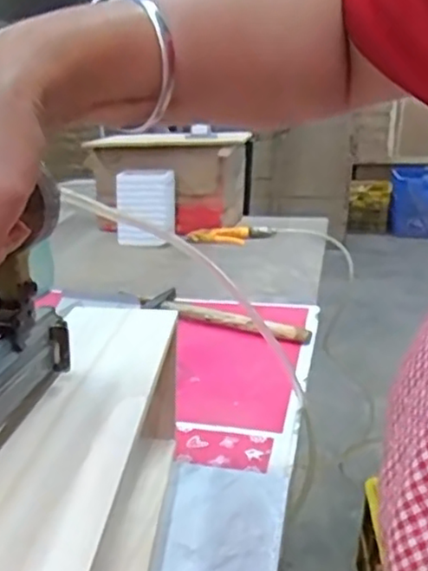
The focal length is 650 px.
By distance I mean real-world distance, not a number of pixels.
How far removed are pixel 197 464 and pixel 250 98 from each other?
30.7cm

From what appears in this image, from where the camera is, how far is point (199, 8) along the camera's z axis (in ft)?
1.129

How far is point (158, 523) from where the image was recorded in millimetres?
452

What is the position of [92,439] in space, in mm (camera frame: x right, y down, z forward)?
(-64, 81, 328)

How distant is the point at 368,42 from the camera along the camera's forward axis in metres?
0.351

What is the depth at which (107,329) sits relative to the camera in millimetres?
496

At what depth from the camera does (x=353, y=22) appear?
0.361m

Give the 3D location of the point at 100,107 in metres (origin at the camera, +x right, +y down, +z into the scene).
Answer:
(-0.055, -0.083, 0.315)

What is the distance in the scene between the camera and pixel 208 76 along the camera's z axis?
345 mm

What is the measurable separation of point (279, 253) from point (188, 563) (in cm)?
98.1

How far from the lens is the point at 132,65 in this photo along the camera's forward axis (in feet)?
1.017

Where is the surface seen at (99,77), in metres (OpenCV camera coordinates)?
(-0.053, -0.091, 0.297)

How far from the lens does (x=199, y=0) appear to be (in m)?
0.349

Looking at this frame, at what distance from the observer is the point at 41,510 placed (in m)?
0.268
